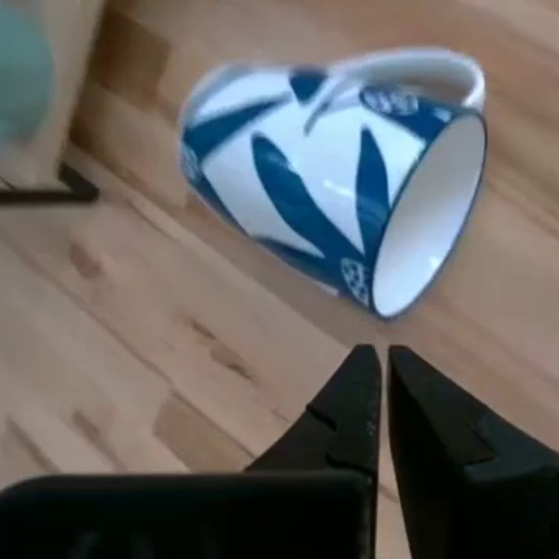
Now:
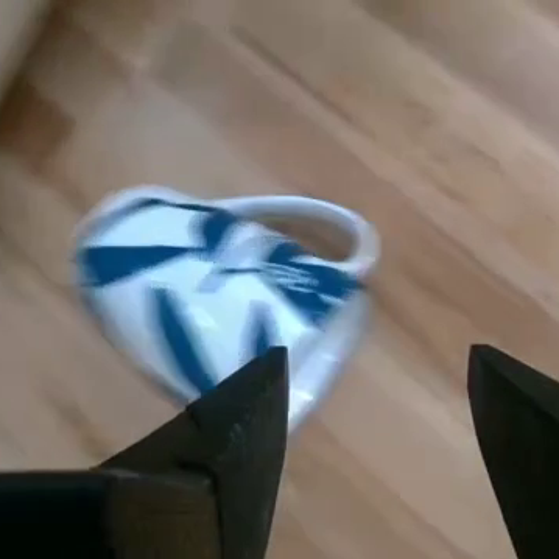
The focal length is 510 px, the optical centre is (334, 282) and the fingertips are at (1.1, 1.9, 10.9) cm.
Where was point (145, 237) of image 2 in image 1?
[238, 97]
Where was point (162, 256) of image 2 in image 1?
[257, 111]
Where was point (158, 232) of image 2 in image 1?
[251, 91]
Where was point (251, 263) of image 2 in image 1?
[351, 98]
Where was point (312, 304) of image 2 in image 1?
[417, 124]
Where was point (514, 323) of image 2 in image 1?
out of view
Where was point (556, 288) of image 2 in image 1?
out of view
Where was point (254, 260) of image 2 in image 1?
[354, 95]
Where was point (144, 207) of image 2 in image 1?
[236, 78]
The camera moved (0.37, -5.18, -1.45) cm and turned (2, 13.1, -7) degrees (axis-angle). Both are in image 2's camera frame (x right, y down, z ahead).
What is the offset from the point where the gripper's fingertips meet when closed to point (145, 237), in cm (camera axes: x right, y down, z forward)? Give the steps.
Match in image 1: (238, 97)
Lens distortion: small
Without the rotation = (238, 97) rotated by (-2, -13.1, 7) degrees = (136, 87)
Disparity in y = 87 - 237 = -150 px
Pixels from centre = 87 - 282 = -195 px
Depth = (focal length · move down - pixels from centre · move ahead) / disparity = (510 · (-5.18) - (-195) · (-1.45)) / (-150) = (-2641.8 - 282.75) / (-150) = -2924.55 / (-150) = 19.5 cm
Right of the camera = (x - centre x) · depth / focal length = (145 - 334) · 19.5 / 510 = -7.2 cm
Down from the camera = (y - centre y) · depth / focal length = (237 - 282) · 19.5 / 510 = -1.7 cm
From the fingertips = (right, down, depth) - fingertips = (-7.2, -1.7, 19.5) - (1.1, 1.9, 10.9) = (-8.3, -3.6, 8.6) cm
Would closing now pinch that exact spot? no
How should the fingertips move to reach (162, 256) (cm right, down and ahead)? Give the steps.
Match in image 1: (257, 111)
Lens distortion: small
Without the rotation = (257, 111) rotated by (-2, -13.1, 7) degrees = (155, 105)
Disparity in y = 105 - 256 = -151 px
Pixels from centre = 105 - 282 = -177 px
Depth = (focal length · move down - pixels from centre · move ahead) / disparity = (510 · (-5.18) - (-177) · (-1.45)) / (-151) = (-2641.8 - 256.65) / (-151) = -2898.45 / (-151) = 19.2 cm
Right of the camera = (x - centre x) · depth / focal length = (162 - 334) · 19.2 / 510 = -6.5 cm
Down from the camera = (y - centre y) · depth / focal length = (256 - 282) · 19.2 / 510 = -1.0 cm
From the fingertips = (right, down, depth) - fingertips = (-6.5, -1.0, 19.2) - (1.1, 1.9, 10.9) = (-7.6, -2.9, 8.3) cm
Would closing now pinch that exact spot? no
